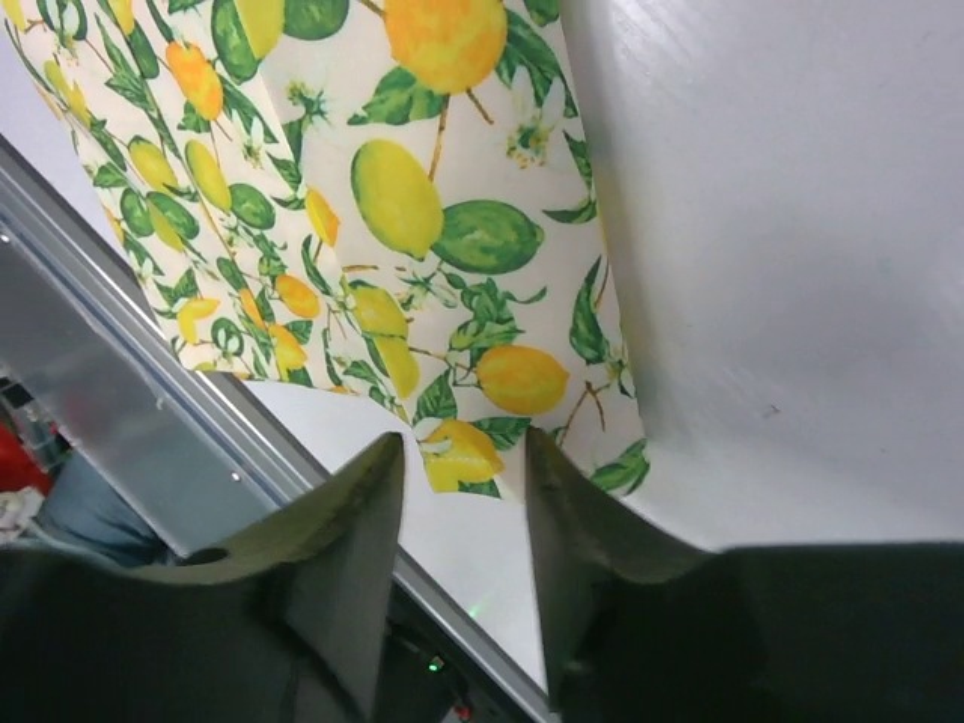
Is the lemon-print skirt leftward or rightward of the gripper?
left
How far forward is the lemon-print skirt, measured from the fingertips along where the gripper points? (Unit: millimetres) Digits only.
33
